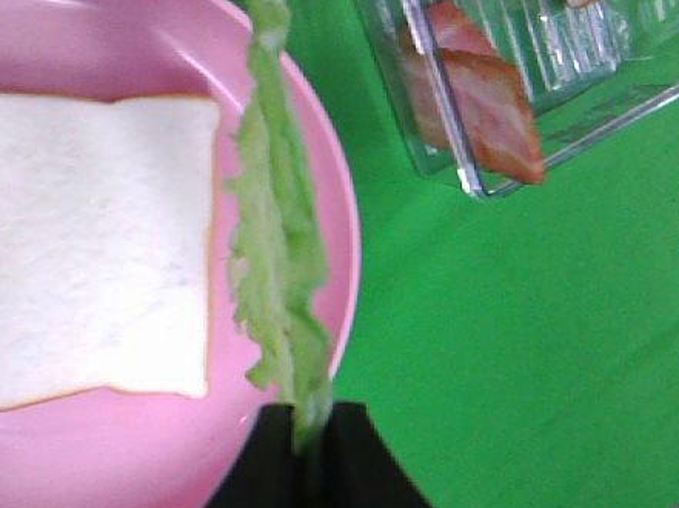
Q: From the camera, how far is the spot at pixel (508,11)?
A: 33.9 centimeters, roughly.
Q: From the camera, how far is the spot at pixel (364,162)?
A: 31.7 centimeters, roughly.
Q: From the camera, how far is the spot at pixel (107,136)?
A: 24.4 centimeters, roughly.
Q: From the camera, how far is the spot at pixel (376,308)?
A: 32.8 centimeters, roughly.
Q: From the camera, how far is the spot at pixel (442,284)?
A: 34.1 centimeters, roughly.
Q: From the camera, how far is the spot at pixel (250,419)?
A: 29.0 centimeters, roughly.
